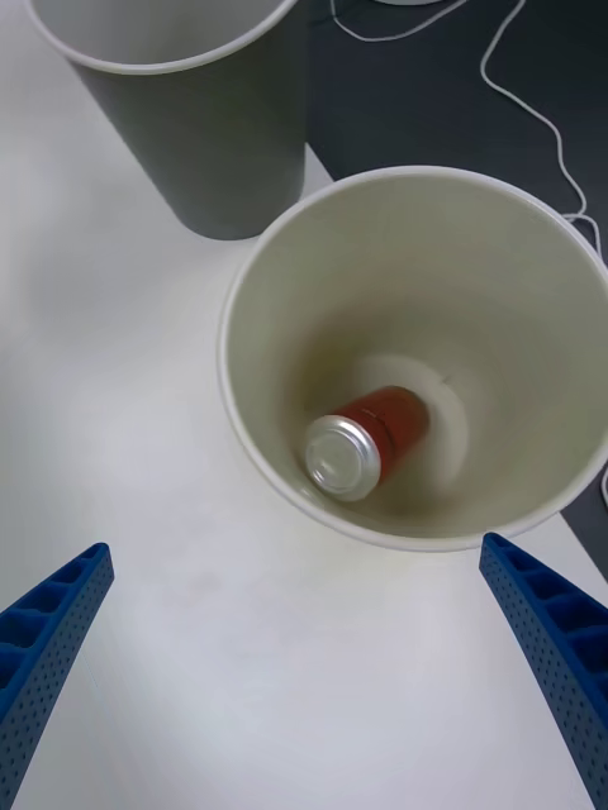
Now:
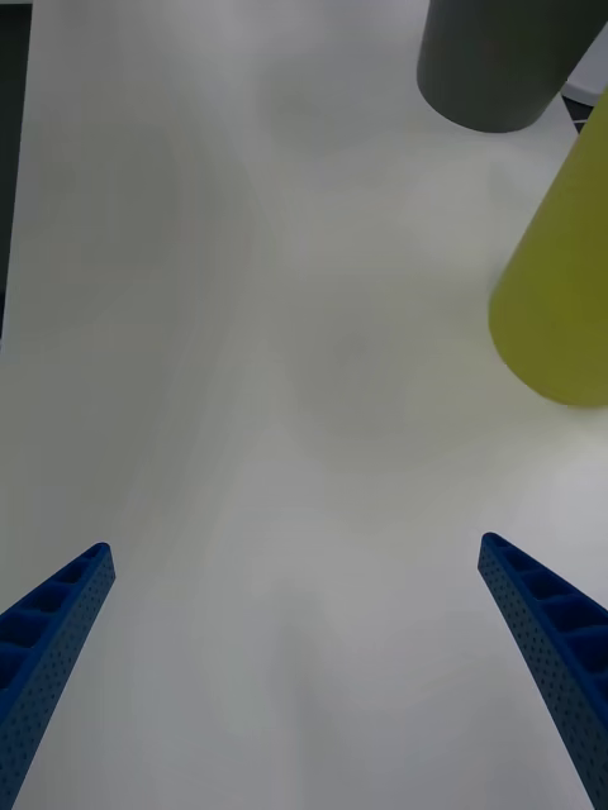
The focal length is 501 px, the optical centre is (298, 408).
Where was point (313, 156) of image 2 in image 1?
[98, 343]
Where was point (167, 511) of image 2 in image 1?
[82, 766]
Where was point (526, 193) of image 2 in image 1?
hidden
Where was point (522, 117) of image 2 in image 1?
[276, 212]
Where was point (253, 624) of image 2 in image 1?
out of view
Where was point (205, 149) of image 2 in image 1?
[0, 385]
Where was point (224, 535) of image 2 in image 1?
[135, 767]
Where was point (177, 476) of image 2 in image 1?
[81, 729]
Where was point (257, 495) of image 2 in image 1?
[151, 718]
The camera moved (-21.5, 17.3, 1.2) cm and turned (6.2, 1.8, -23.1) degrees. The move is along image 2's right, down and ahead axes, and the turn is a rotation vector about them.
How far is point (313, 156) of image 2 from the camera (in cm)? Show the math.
Match in image 1: (98, 343)
Lens distortion: small
Without the rotation = (98, 343) rotated by (-6.2, -1.8, 23.1) degrees = (114, 320)
Shift in x = 114 - 313 = -199 px
Pixels from centre = 114 - 298 = -184 px
Depth = (focal length · move right - pixels from centre · move ahead) / shift = (501 · (-21.5) - (-184) · 1.2) / (-199) = (-10771.5 - (-220.8)) / (-199) = -10550.7 / (-199) = 53.0 cm
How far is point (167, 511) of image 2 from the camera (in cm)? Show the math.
Match in image 1: (82, 766)
Lens distortion: too large to triangulate
Estimated depth ≈ 37.2 cm
